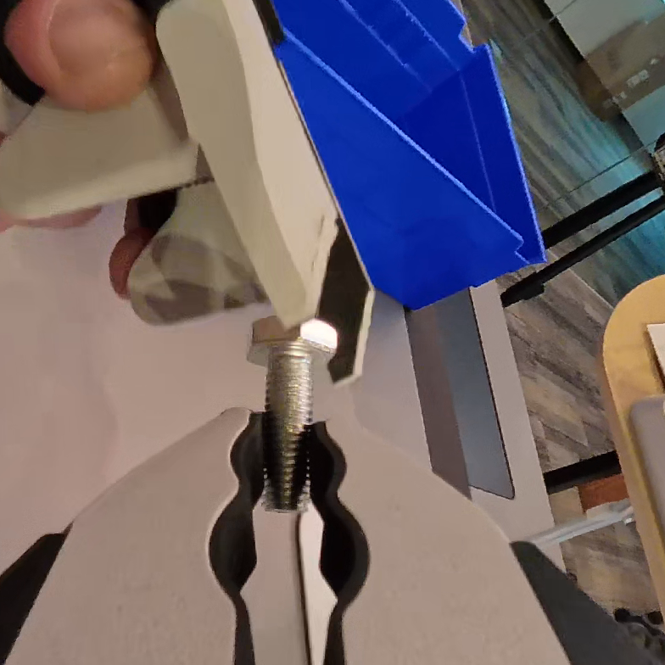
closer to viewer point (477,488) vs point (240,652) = point (240,652)
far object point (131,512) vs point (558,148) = point (558,148)
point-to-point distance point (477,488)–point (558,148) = 484 cm
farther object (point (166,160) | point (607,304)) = point (607,304)
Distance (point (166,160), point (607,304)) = 459 cm
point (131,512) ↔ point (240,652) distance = 3 cm
